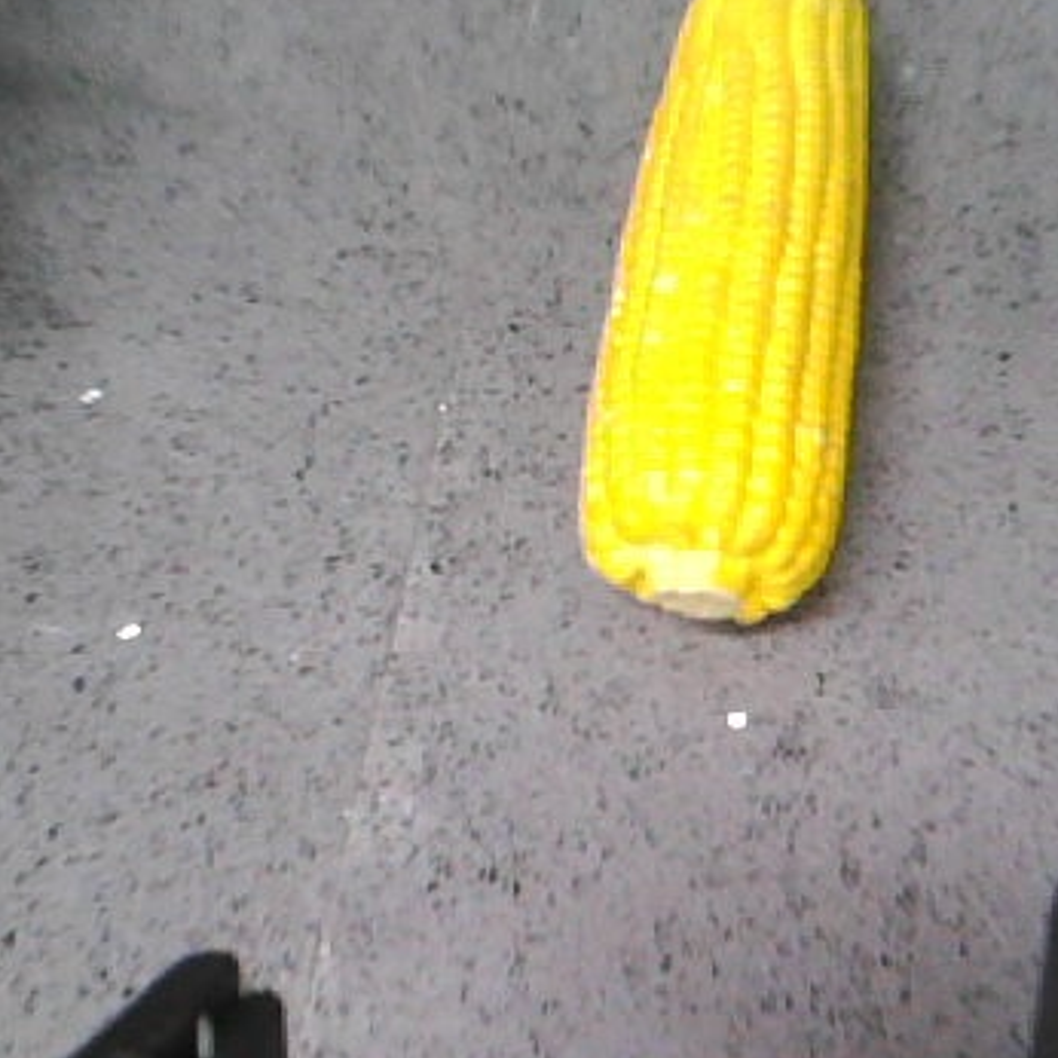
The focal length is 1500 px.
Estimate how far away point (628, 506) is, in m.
0.278
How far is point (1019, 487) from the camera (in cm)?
31.9
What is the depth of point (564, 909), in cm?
28.8
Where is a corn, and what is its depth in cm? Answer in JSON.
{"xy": [723, 399], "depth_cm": 27.8}
